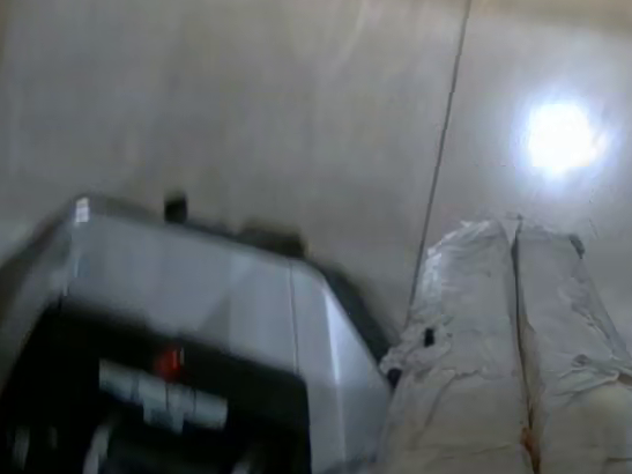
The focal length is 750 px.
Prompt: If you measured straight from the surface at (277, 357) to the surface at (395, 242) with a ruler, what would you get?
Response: 0.26 m

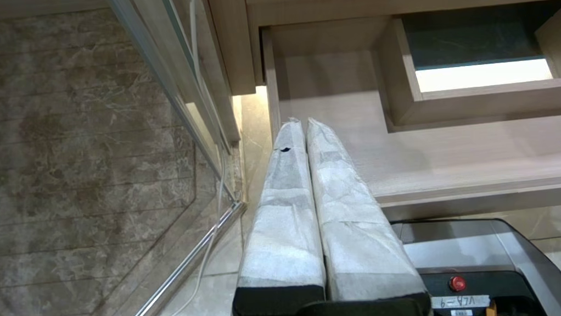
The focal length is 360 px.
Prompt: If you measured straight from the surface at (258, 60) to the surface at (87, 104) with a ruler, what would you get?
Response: 0.59 m

